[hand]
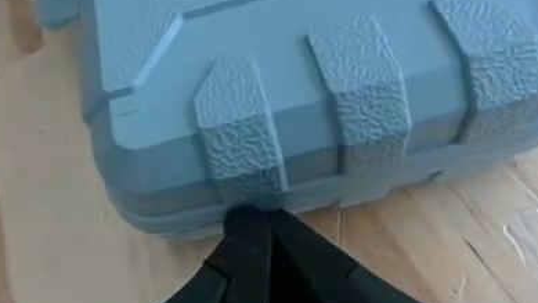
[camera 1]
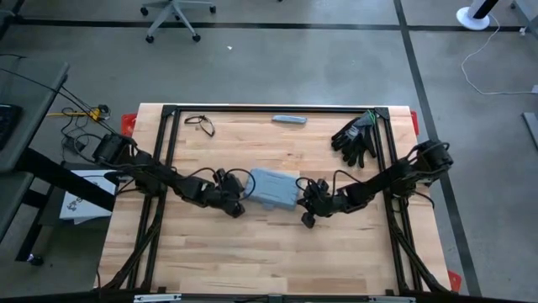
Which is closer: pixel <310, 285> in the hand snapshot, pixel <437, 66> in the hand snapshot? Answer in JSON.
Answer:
{"estimate": "pixel <310, 285> in the hand snapshot"}
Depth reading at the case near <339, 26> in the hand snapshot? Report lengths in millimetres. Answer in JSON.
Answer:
{"estimate_mm": 101}
